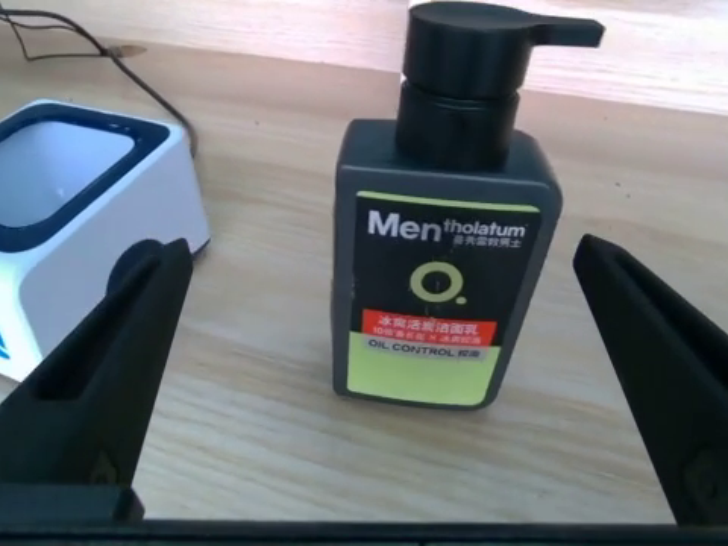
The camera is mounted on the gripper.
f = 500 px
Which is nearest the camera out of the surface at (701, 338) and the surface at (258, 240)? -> the surface at (701, 338)
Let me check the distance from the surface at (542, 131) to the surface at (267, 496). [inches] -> ~13.3 inches
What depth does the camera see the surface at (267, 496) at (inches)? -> ~7.3 inches
